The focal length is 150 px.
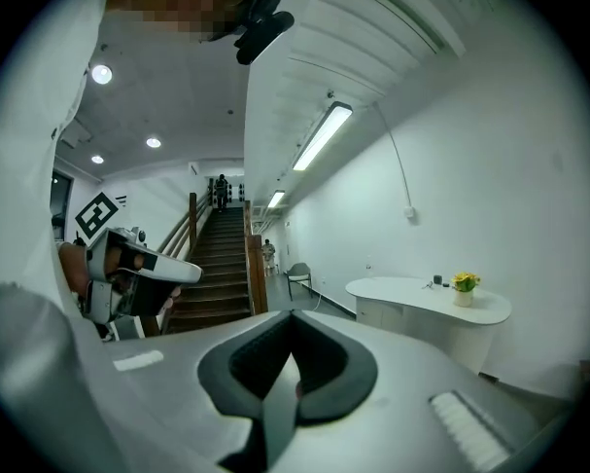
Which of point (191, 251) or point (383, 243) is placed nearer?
point (383, 243)

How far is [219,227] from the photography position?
12.079 feet

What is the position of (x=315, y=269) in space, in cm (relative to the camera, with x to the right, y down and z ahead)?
(41.4, 65.9, 289.4)

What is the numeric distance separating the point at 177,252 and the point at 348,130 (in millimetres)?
3386

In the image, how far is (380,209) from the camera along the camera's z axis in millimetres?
1389

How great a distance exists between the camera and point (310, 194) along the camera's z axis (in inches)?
112.85

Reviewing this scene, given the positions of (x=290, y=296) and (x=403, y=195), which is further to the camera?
(x=290, y=296)

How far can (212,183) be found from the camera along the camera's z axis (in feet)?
14.628

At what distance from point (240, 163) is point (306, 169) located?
299.4 cm

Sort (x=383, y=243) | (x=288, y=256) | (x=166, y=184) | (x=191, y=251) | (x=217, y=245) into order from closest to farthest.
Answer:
1. (x=383, y=243)
2. (x=166, y=184)
3. (x=191, y=251)
4. (x=217, y=245)
5. (x=288, y=256)

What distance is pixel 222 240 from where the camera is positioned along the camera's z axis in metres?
3.241

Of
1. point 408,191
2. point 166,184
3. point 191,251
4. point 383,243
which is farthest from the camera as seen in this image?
point 191,251

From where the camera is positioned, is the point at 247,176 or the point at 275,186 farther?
the point at 275,186

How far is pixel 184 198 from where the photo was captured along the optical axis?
2.848 m

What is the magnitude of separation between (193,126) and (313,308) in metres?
5.502

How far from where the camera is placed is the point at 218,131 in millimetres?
3447

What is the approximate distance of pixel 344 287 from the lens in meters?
2.048

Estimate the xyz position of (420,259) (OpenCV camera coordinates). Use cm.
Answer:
(106.1, 19.2, 101.2)

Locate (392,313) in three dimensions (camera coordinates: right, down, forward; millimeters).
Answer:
(703, 556, 871)

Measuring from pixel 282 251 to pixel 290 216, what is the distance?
49.23 inches

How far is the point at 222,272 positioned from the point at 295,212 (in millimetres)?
2226

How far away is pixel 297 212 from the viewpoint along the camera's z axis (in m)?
3.564

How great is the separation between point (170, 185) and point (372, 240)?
3635mm
